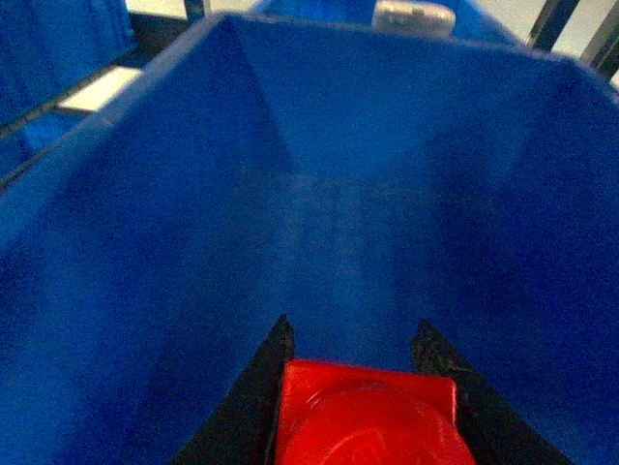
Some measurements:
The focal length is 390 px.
The range from the camera to the red block at pixel 372,412 is 6.5 cm.
As far as I can tell, the spot at pixel 502,177 is 45.3 cm from the camera.
Relative to the camera, the spot at pixel 477,232 is deeper than the spot at pixel 321,443 by 36.5 cm.
